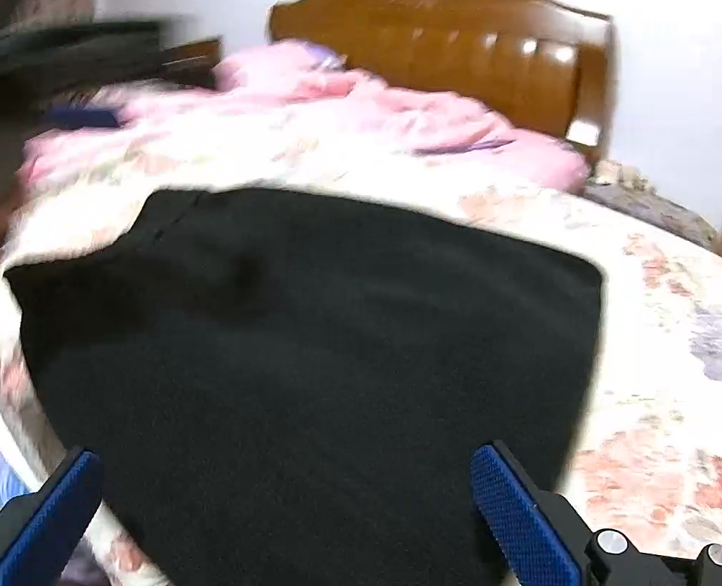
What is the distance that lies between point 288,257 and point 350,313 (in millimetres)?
59

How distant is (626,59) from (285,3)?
1.79 metres

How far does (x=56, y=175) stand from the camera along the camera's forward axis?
0.49 m

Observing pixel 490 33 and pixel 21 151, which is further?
pixel 490 33

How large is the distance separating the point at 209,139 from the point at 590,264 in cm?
63.2

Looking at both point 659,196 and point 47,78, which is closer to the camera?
point 47,78

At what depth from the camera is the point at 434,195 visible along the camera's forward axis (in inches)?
19.47

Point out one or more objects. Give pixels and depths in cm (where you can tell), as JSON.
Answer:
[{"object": "floral sheet", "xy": [702, 395]}, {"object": "black pants", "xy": [307, 382], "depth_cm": 15.5}]

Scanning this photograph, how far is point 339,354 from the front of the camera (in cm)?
17.4

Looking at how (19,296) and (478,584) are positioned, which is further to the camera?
(19,296)

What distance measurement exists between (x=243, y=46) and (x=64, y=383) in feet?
9.69

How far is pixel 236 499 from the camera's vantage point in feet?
0.38

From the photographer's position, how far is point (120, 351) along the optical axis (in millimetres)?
158

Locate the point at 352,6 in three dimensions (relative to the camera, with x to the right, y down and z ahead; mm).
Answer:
(14, -1428, 1894)

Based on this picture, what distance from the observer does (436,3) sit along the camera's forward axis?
1.66 m

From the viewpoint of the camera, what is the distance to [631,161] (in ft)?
5.05

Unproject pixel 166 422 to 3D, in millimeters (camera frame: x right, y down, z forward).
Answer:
(-64, 43, 134)

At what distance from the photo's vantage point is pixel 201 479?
0.396ft
